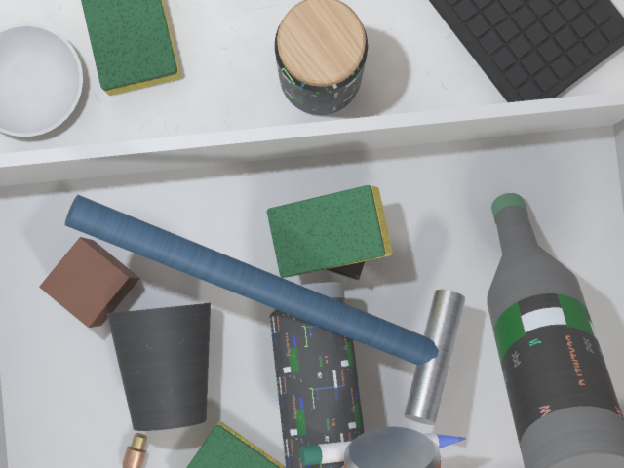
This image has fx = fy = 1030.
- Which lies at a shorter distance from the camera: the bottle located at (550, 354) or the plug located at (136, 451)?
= bottle
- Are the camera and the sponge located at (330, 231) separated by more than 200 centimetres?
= Nope
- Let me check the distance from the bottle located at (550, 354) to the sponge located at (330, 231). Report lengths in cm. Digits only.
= 20.9
